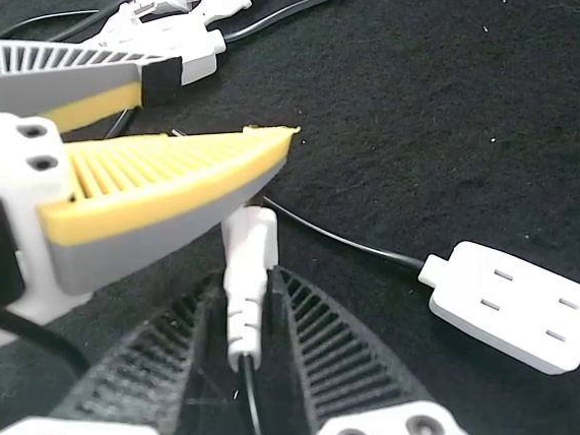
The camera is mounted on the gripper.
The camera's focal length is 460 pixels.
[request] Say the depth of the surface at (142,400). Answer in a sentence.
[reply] Its depth is about 8 cm.
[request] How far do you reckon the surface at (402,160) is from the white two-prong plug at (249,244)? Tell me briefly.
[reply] Somewhere around 11 cm.
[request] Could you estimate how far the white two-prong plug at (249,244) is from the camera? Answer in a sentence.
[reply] Its depth is about 13 cm.
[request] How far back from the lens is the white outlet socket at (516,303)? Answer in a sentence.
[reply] The camera is 16 cm from the white outlet socket at (516,303).
